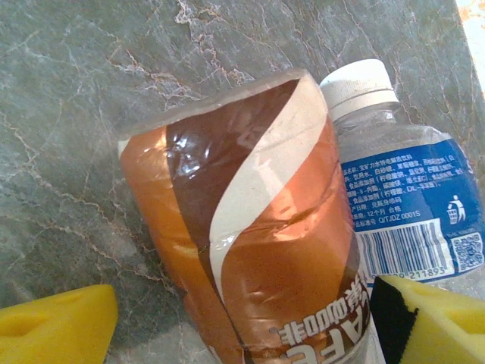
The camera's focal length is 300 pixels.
**Question:** Dragging both straight at the camera, does the blue-labelled bottle at (410, 205) reach it before the orange-labelled bottle at (251, 227)?
**Answer:** no

**Question:** Which side of the blue-labelled bottle at (410, 205) needs a block so the orange-labelled bottle at (251, 227) can't slide sideways into it, right or left, from the camera's view?
**Answer:** left

**Question:** To shift a zoomed-in viewing window from the orange-labelled bottle at (251, 227) over to the blue-labelled bottle at (410, 205), would the window move left or right?
**Answer:** right

